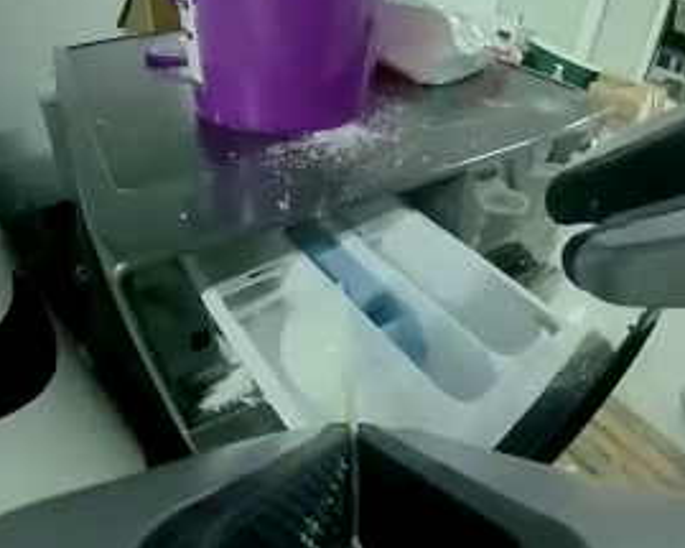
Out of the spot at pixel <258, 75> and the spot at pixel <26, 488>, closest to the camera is the spot at pixel <258, 75>.
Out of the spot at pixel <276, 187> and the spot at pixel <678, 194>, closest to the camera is the spot at pixel <678, 194>.
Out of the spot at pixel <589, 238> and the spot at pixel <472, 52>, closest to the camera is the spot at pixel <589, 238>.
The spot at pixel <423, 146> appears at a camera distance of 24.6 centimetres.
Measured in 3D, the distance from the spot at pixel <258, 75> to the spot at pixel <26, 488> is 47.6 centimetres.
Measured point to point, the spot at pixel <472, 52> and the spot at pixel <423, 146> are 18.4 centimetres apart.
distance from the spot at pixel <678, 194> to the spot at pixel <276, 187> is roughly 18.5 centimetres
